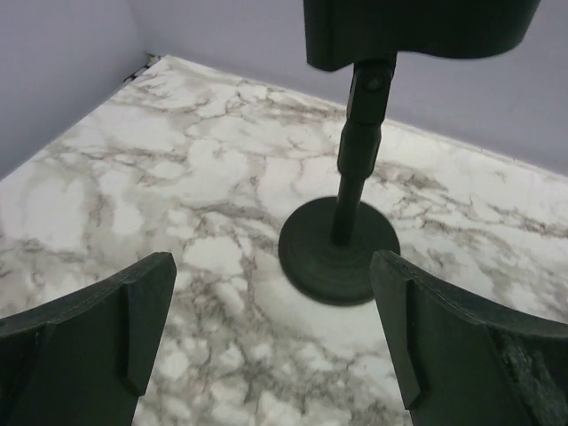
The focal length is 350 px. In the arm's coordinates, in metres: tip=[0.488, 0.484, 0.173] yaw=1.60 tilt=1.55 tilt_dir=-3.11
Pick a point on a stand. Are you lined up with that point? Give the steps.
Stand: at (330, 239)
Spot straight below the gripper: (281, 363)
Error right in the image ≈ 0.043 m
Error up in the image ≈ 0.098 m
Image right, in the arm's axes = (cos(yaw), sin(yaw)) = (cos(1.60), sin(1.60)) = (-0.029, 1.000)
Image up, in the arm's axes = (-sin(yaw), cos(yaw)) = (-1.000, -0.029)
Move = error right × image right + error up × image up = 0.043 × (-0.029, 1.000) + 0.098 × (-1.000, -0.029) = (-0.099, 0.040) m
Goal = tip + move = (0.488, 0.484) + (-0.099, 0.040) = (0.389, 0.524) m
Distance to move = √((-0.099)² + 0.040²) = 0.107 m
Lined up (within 0.02 m)? 0.107 ≥ 0.02, so no
